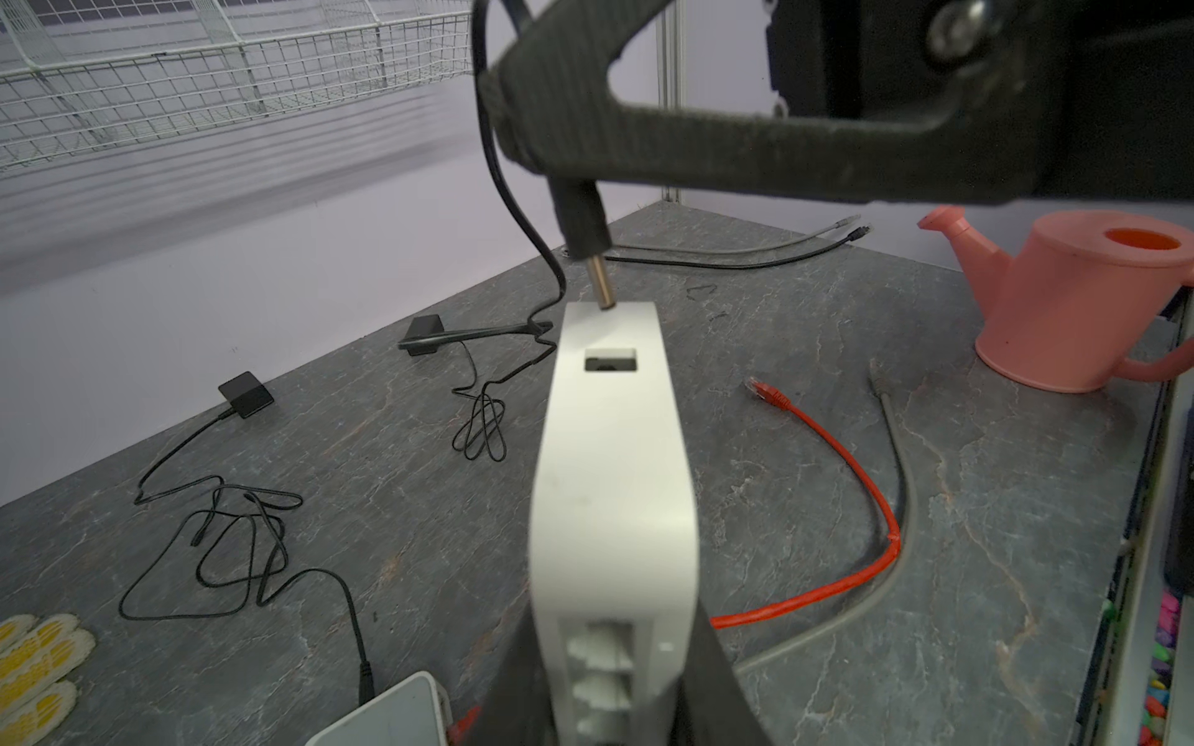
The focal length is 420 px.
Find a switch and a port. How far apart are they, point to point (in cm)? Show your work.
Switch: pixel (396, 719), depth ≈ 22.9 cm
Port: pixel (610, 360), depth ≈ 8.7 cm
Offset across the image ≈ 21.5 cm
Depth offset = 22.9 - 8.7 = 14.2 cm
Distance = sqrt(offset across the image^2 + depth offset^2) = sqrt(21.5^2 + 14.2^2) = 25.8 cm
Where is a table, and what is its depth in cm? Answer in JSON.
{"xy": [969, 516], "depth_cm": 29.6}
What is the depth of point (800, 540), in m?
0.30
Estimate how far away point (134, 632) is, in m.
0.31
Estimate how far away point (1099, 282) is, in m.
0.32
